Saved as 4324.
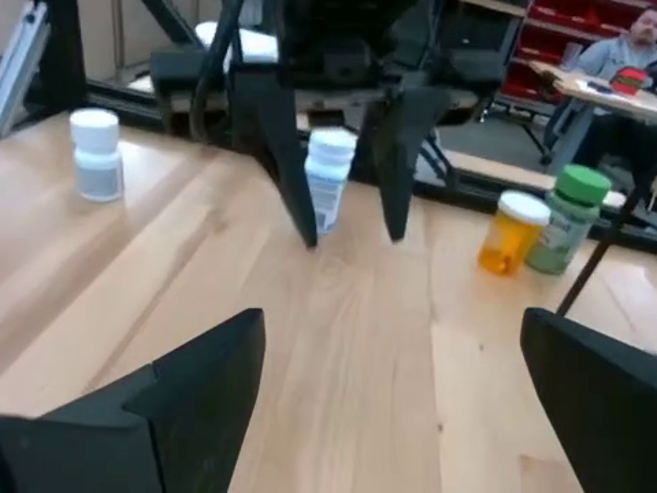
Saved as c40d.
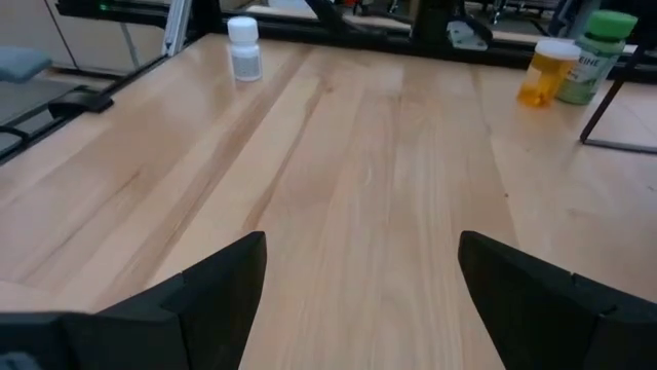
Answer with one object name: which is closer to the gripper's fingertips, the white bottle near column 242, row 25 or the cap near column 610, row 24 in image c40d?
The white bottle.
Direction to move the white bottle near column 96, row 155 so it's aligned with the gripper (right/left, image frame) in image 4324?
Right.
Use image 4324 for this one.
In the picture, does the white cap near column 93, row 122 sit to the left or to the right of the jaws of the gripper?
Left.
